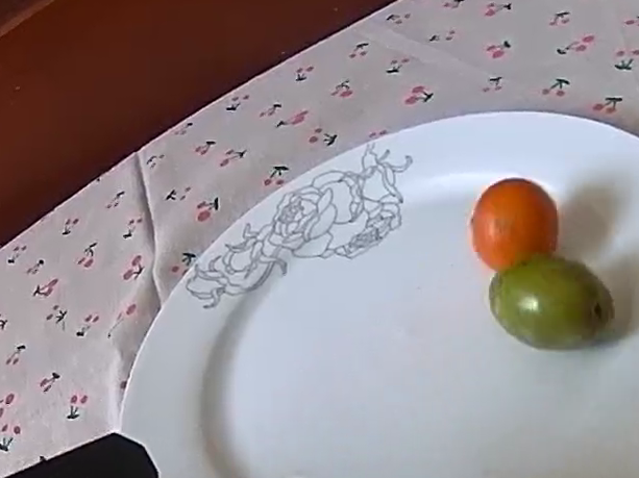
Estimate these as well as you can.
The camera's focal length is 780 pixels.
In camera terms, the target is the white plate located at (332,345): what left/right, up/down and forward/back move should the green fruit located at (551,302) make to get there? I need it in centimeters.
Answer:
left: 6.2, down: 1.3 and forward: 5.4
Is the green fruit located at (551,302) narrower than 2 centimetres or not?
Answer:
no
